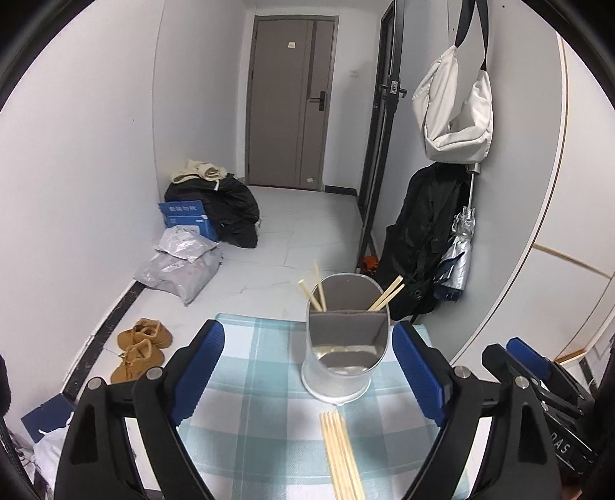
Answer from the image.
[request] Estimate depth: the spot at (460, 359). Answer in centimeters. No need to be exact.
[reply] Approximately 48 centimeters
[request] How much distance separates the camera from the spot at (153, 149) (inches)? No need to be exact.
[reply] Approximately 38 inches
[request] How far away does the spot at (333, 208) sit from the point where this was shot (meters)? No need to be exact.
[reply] Approximately 2.13 meters
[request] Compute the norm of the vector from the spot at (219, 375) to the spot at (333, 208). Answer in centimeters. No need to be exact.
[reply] Approximately 195 centimeters
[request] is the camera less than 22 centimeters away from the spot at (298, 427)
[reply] No
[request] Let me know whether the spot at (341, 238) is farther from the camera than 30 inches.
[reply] Yes
